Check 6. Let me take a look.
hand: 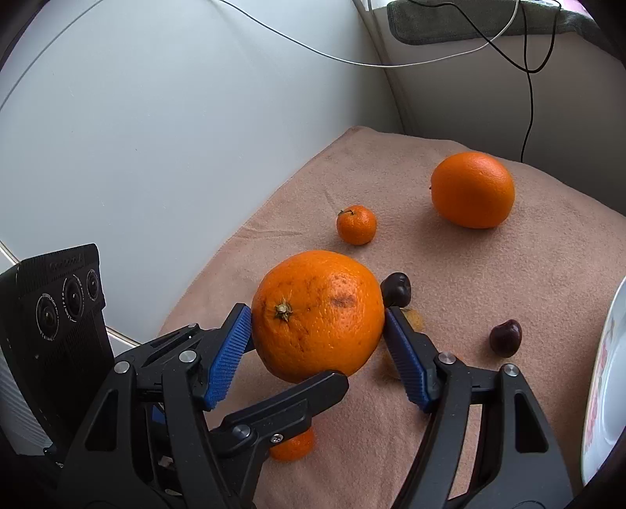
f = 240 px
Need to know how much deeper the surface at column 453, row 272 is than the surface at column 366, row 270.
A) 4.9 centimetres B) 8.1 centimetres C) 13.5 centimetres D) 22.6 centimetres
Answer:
A
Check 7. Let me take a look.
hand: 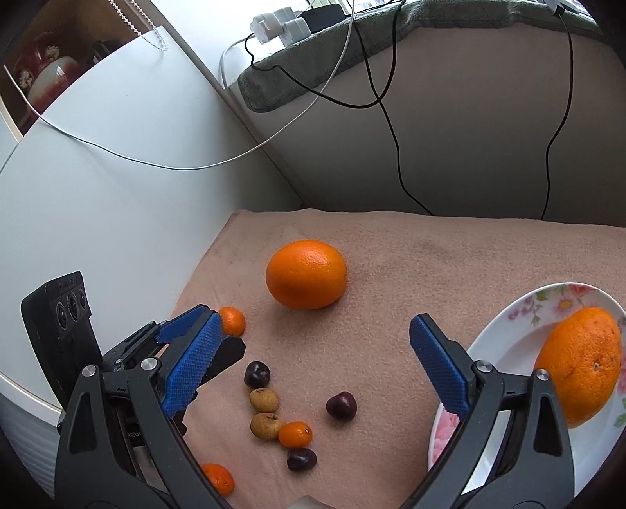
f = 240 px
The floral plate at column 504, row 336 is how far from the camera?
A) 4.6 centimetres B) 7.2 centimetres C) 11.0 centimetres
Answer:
C
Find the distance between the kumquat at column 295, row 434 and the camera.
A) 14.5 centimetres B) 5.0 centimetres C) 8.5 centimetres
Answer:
A
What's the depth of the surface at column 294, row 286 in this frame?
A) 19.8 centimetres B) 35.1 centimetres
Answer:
A
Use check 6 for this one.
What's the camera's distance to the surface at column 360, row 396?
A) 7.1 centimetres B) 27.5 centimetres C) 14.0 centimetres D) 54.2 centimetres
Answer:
C
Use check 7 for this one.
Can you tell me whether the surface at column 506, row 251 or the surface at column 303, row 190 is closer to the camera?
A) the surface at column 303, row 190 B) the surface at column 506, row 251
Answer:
B
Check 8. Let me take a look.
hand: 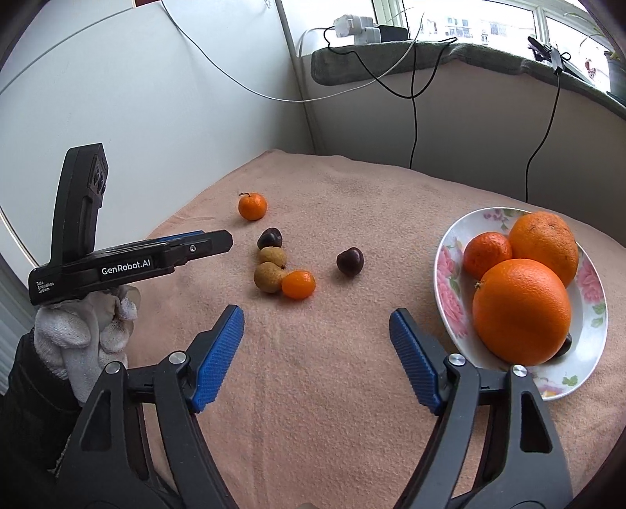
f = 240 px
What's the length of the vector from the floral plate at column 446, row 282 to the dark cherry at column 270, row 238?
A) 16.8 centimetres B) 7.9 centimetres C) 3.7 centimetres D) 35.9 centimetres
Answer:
A
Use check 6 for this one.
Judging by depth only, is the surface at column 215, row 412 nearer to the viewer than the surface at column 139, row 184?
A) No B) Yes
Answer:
B
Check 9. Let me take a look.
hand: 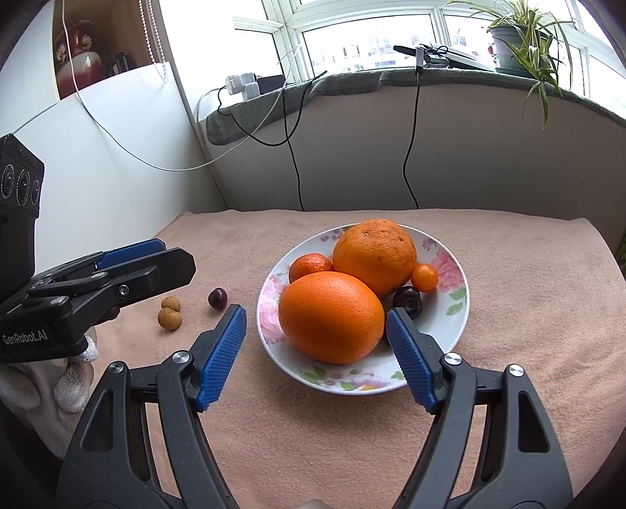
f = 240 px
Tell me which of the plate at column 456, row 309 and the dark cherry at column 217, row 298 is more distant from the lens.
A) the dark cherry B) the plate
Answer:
A
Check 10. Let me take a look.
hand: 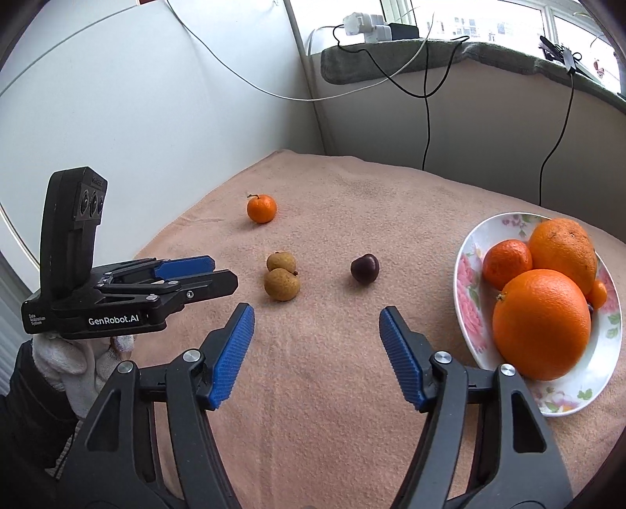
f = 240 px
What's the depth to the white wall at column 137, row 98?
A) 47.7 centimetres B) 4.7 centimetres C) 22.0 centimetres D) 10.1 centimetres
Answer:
C
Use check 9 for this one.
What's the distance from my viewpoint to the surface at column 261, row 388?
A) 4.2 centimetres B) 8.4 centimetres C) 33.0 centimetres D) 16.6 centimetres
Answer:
D
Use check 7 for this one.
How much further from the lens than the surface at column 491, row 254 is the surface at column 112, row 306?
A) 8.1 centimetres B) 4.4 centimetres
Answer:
A
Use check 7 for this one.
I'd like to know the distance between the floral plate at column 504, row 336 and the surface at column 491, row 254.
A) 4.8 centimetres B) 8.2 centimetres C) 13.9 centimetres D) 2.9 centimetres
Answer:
B
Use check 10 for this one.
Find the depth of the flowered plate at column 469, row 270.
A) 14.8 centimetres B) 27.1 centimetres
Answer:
A
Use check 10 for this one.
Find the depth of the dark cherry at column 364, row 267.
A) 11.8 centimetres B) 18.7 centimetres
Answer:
B
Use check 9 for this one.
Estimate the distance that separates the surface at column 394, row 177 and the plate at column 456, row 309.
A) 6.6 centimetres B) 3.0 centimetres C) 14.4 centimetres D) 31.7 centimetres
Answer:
D
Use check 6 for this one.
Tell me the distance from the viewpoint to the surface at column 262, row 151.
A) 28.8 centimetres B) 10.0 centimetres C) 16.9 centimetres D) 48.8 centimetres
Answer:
A
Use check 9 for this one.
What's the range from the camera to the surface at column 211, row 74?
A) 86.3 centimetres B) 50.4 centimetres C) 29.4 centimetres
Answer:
B
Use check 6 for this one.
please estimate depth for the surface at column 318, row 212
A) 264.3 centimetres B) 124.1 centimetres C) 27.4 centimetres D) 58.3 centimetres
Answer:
C
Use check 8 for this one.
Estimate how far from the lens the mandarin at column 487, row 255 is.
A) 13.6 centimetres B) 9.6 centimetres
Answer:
A
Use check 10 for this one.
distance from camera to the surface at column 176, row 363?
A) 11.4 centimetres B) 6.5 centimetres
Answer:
B
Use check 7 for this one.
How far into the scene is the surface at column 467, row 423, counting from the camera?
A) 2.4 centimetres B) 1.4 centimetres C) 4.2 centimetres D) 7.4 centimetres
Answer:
C
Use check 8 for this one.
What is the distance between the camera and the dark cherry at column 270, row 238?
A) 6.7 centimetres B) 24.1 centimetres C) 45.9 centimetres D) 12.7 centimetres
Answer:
B
